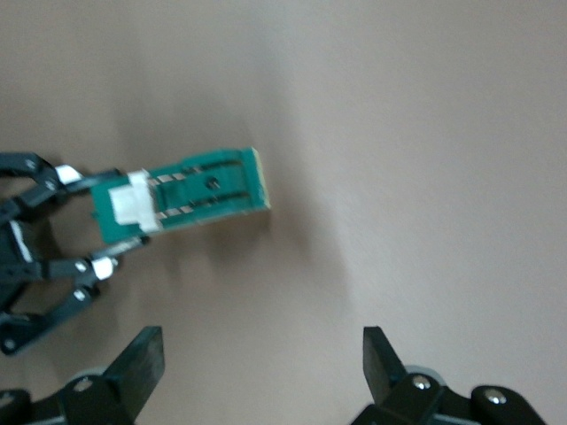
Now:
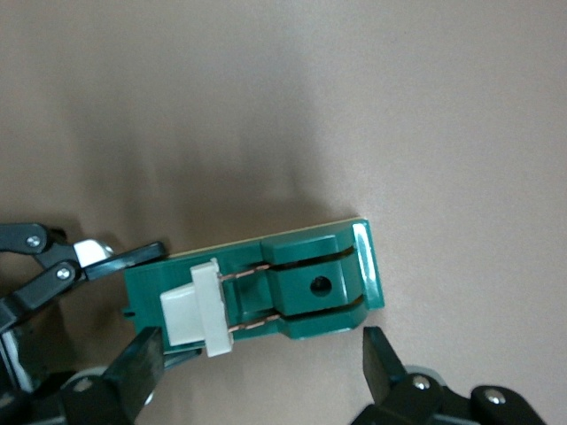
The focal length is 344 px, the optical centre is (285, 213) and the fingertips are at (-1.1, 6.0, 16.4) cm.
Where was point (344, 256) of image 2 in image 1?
[230, 165]
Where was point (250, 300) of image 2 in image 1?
[172, 199]
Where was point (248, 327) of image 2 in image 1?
[170, 215]
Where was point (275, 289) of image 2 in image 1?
[186, 190]
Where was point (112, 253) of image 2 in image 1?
[82, 176]
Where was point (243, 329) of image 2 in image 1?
[167, 217]
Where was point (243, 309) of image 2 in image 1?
[168, 206]
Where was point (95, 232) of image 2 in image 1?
[72, 163]
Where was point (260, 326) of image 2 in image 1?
[179, 215]
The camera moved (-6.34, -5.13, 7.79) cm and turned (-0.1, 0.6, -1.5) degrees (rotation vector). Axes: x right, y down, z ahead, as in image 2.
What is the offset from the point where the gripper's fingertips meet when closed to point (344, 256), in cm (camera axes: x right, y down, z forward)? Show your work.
Same point in image 1: (230, 165)
Lens distortion: small
Corrected for the turn = (230, 165) rotated by (0.1, -0.6, 1.5) degrees = (228, 163)
Shift in x = 228 - 344 = -116 px
Pixels from centre = 228 - 285 = -57 px
Depth = (focal length * move right - pixels from centre * move ahead) / shift = (344 * (-6.34) - (-57) * 7.79) / (-116) = (-2180.96 - (-444.03)) / (-116) = -1736.93 / (-116) = 15.0 cm
Right of the camera = (x - centre x) * depth / focal length = (344 - 285) * 15.0 / 344 = 2.6 cm
Down from the camera = (y - centre y) * depth / focal length = (256 - 213) * 15.0 / 344 = 1.9 cm
From the fingertips = (right, down, depth) - fingertips = (2.6, 1.9, 15.0) - (-1.1, 6.0, 16.4) = (3.7, -4.1, -1.4) cm
Would the fingertips close on that exact spot? no
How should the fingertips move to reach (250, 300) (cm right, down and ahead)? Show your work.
Same point in image 1: (172, 199)
Lens distortion: small
Corrected for the turn = (172, 199) rotated by (0.1, -0.6, 1.5) degrees = (168, 195)
Shift in y = 195 - 300 = -105 px
Pixels from centre = 195 - 213 = -18 px
Depth = (focal length * move down - pixels from centre * move ahead) / shift = (344 * (-5.13) - (-18) * 7.79) / (-105) = (-1764.72 - (-140.22)) / (-105) = -1624.5 / (-105) = 15.5 cm
Right of the camera = (x - centre x) * depth / focal length = (250 - 285) * 15.5 / 344 = -1.6 cm
Down from the camera = (y - centre y) * depth / focal length = (300 - 213) * 15.5 / 344 = 3.9 cm
From the fingertips = (right, down, depth) - fingertips = (-1.6, 3.9, 15.5) - (-1.1, 6.0, 16.4) = (-0.5, -2.1, -0.9) cm
Would the fingertips close on that exact spot? no
